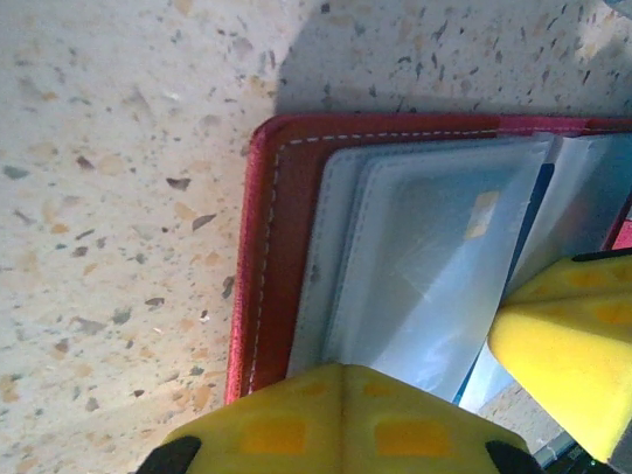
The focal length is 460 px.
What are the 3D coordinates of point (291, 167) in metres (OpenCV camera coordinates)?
(-0.004, -0.010, 0.066)

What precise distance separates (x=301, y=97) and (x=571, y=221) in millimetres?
107

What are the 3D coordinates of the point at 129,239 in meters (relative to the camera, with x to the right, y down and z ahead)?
(-0.026, 0.000, 0.063)

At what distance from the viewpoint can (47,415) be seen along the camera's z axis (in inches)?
2.75

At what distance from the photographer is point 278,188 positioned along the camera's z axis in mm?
67

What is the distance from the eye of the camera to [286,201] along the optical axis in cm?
6.9

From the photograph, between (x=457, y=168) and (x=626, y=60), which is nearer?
(x=457, y=168)

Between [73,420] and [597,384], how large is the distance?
0.112 metres

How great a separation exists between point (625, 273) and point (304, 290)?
0.106 metres

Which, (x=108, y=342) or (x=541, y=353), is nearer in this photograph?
(x=108, y=342)

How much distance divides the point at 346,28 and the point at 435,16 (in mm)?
19

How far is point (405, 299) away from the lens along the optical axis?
0.315 ft

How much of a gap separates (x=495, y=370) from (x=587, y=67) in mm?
100

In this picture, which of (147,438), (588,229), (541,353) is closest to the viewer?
(147,438)

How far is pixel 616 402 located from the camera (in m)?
0.105

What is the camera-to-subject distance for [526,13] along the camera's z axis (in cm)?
8.7

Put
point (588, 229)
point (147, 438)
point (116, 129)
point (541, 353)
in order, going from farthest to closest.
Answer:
1. point (588, 229)
2. point (541, 353)
3. point (147, 438)
4. point (116, 129)

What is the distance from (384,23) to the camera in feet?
0.229

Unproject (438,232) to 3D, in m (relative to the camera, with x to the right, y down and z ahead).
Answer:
(0.025, -0.001, 0.091)

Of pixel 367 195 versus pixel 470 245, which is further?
pixel 470 245

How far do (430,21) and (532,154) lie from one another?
0.144 feet

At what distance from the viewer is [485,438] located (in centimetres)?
6.2

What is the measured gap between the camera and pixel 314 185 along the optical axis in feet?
0.229
